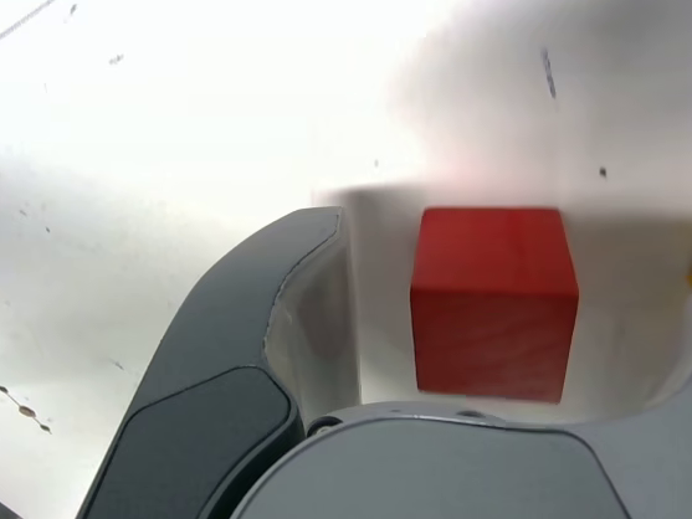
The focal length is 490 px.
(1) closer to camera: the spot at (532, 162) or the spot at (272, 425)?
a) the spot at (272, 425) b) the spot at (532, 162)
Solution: a
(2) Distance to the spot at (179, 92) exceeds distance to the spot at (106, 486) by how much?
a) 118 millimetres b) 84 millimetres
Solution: b
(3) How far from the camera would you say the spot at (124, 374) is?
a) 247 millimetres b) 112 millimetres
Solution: a
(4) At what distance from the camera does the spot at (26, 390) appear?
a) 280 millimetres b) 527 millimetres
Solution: a
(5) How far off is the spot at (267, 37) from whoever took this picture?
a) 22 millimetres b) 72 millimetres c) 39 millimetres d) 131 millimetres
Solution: d
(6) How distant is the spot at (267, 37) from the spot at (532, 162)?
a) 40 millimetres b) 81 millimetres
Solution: b
